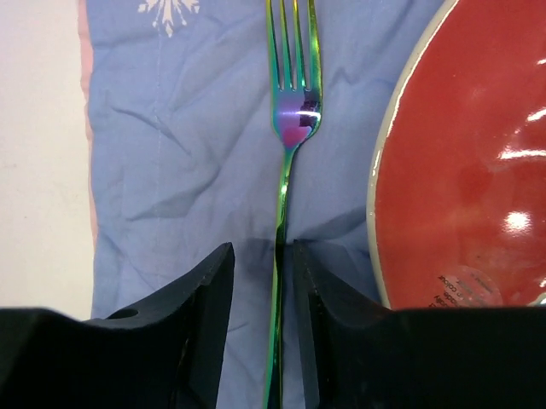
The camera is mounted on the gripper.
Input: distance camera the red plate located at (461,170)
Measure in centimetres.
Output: 10.9 cm
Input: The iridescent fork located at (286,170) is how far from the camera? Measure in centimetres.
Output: 14.4 cm
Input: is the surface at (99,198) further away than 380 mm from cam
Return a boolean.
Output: False
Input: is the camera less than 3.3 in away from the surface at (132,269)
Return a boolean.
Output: False
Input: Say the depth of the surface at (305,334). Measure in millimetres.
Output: 93 mm
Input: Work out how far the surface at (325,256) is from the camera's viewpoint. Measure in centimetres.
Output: 14.1 cm
